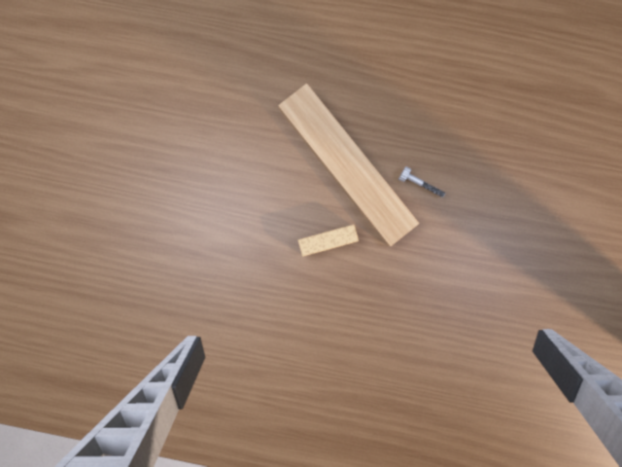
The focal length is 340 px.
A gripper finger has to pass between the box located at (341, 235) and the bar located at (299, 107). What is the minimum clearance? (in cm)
1.4 cm
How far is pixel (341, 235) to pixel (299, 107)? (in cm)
12.7 cm
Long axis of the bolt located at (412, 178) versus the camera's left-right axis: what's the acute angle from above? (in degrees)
28 deg
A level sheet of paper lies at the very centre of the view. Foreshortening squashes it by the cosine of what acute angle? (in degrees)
4 deg
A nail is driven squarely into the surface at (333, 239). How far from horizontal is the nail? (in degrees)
90 deg
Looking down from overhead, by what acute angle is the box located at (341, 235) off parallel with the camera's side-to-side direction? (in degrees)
15 deg
